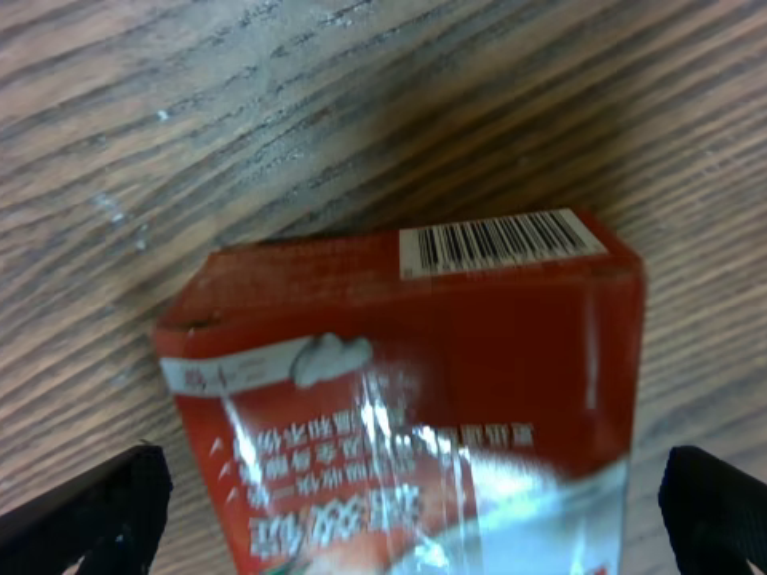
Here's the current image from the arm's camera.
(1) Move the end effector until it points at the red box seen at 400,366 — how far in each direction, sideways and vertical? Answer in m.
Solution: left by 0.001 / up by 0.029
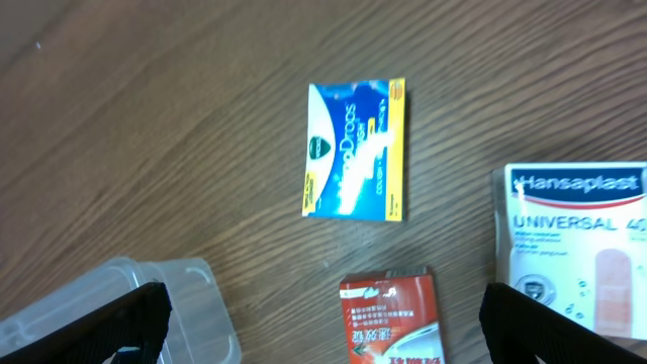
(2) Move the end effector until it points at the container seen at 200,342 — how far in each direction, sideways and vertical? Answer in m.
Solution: left by 0.097 / down by 0.155
